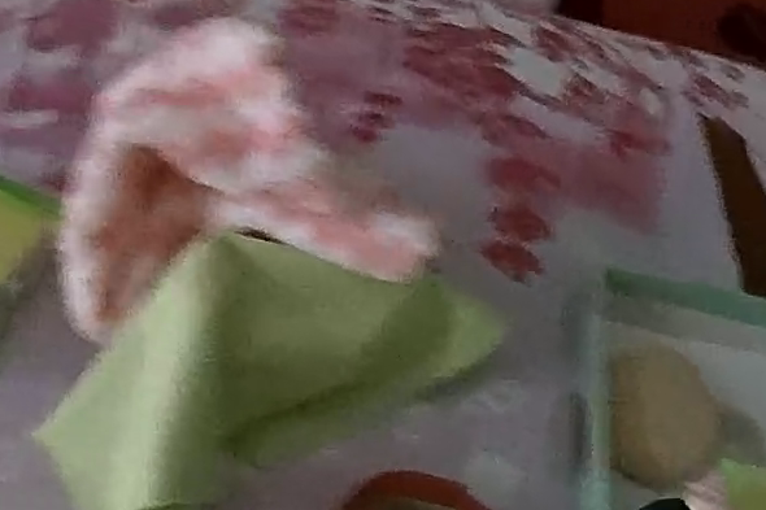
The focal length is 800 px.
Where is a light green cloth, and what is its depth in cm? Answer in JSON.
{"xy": [256, 352], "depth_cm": 21.9}
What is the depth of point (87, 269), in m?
0.225
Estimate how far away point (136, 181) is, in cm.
21.5
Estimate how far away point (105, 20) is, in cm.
33.0
